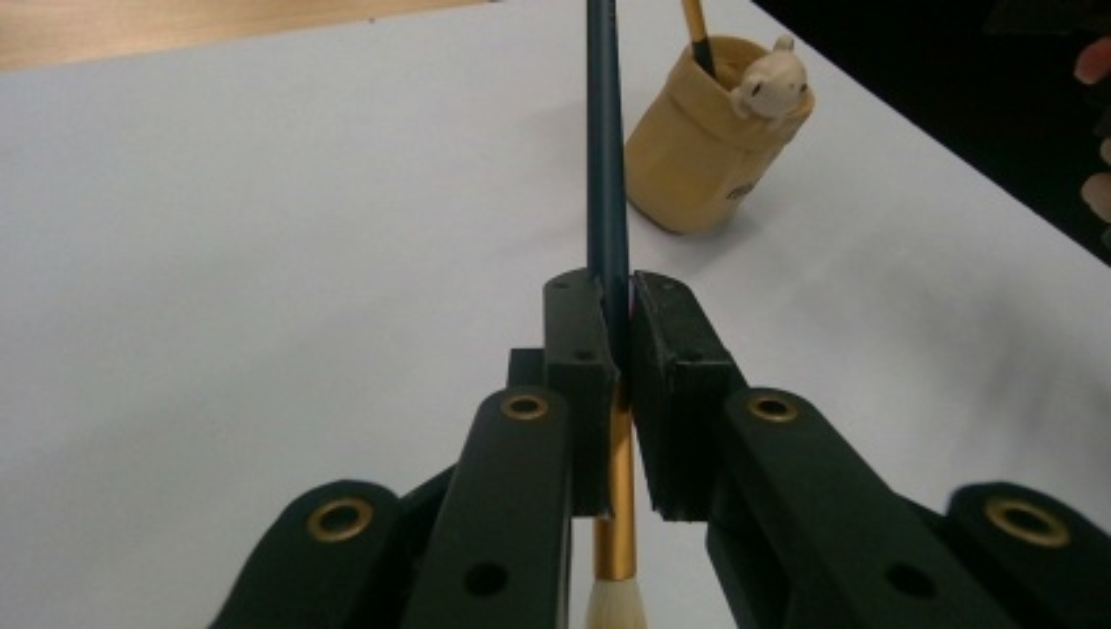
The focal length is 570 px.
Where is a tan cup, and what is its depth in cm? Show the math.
Position in the image: (700, 150)
Opposite edges: (658, 95), (761, 176)
Apparent span = √((761 - 658)² + (176 - 95)²) = 131 px
True span ≈ 6.6 cm
Depth = focal length · true span / apparent span = 570 · 6.6 / 131 = 28.7 cm
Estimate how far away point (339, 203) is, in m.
0.248
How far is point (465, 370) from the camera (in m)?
0.221
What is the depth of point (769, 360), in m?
0.279
